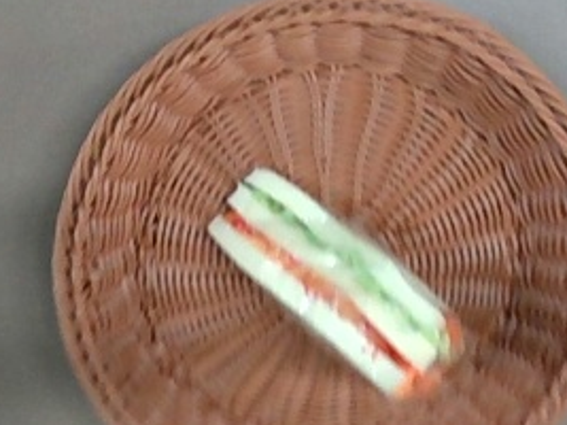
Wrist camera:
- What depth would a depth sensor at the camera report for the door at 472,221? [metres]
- The camera can't see the door from here.
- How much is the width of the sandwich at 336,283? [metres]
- 0.050 m.
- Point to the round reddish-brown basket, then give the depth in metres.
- 177,379, 0.484 m
